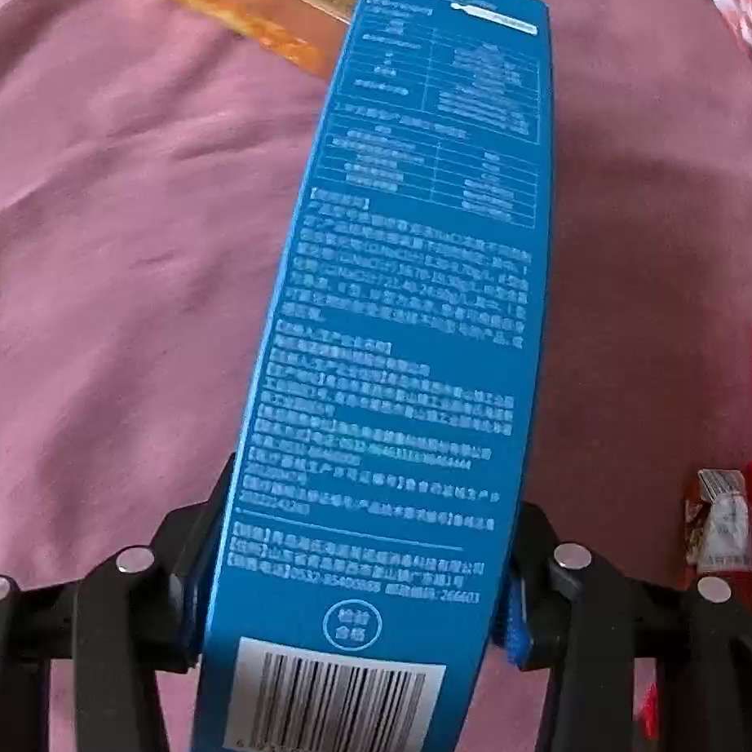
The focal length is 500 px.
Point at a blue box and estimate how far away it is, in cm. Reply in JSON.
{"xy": [366, 533], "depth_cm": 7.0}
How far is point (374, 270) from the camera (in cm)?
7.9
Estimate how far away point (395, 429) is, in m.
0.07
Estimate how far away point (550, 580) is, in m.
0.07
